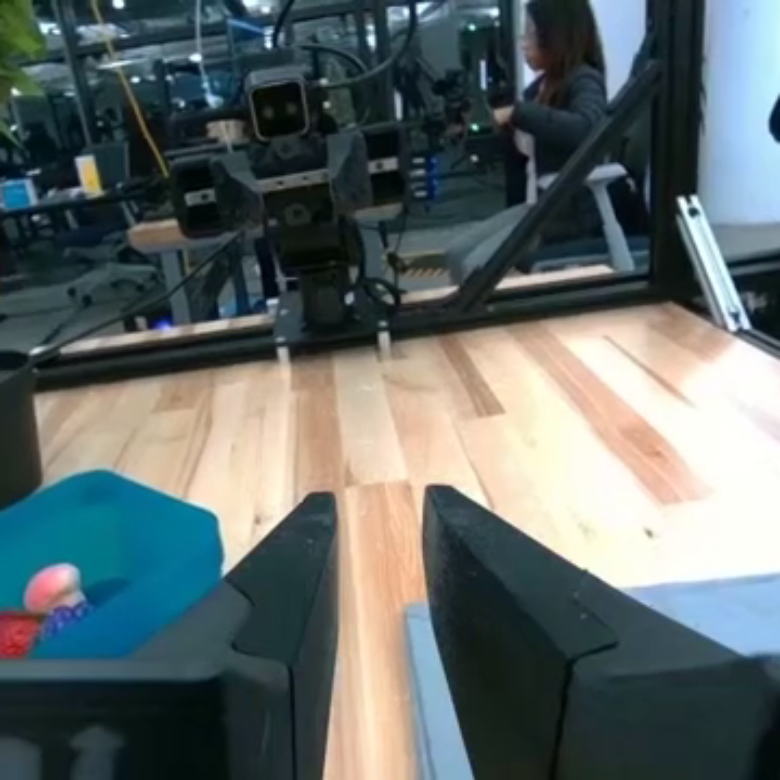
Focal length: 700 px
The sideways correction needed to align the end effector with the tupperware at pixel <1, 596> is 17.9 cm left.
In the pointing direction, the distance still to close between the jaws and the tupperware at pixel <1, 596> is 22.3 cm.
